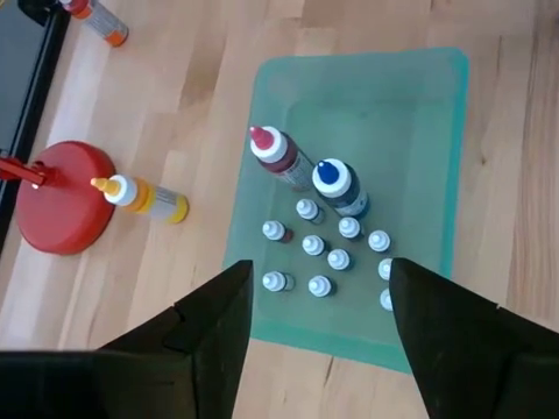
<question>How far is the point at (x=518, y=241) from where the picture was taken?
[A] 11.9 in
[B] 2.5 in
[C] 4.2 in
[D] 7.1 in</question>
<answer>[A] 11.9 in</answer>
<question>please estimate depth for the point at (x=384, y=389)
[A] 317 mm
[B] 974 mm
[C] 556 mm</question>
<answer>[A] 317 mm</answer>
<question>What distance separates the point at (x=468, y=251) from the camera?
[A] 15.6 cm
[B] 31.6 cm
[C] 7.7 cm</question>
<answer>[B] 31.6 cm</answer>
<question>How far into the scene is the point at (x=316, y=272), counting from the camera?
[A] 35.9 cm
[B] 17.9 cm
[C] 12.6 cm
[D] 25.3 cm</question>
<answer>[A] 35.9 cm</answer>
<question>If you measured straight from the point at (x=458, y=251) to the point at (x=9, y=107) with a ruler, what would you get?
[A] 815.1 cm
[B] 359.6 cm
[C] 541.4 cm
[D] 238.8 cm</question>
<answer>[D] 238.8 cm</answer>
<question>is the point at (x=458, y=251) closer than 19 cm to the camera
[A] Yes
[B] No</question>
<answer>[B] No</answer>
